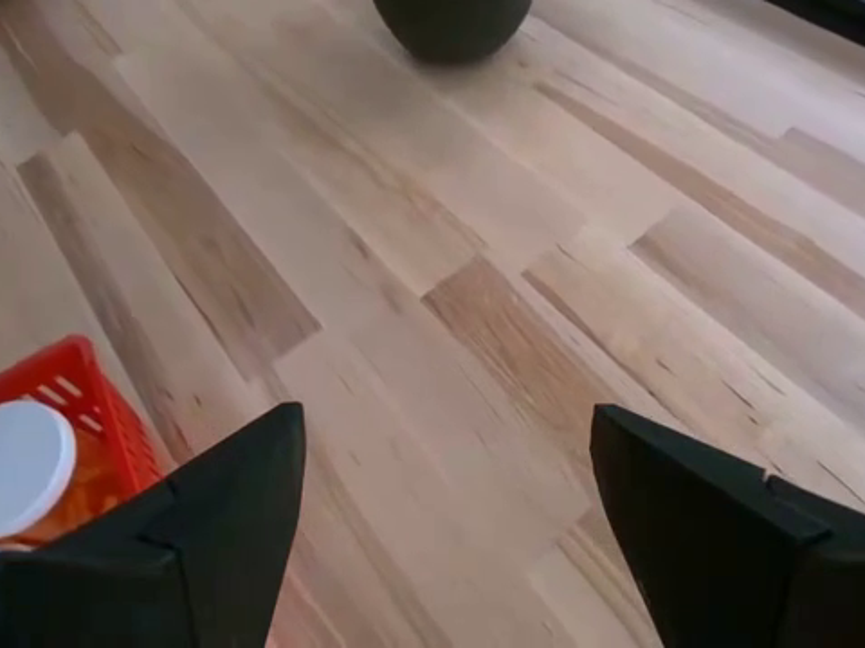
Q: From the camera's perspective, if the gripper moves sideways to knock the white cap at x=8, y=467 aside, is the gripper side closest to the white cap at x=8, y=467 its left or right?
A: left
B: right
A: A
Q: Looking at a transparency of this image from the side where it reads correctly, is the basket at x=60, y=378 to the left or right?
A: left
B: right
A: A
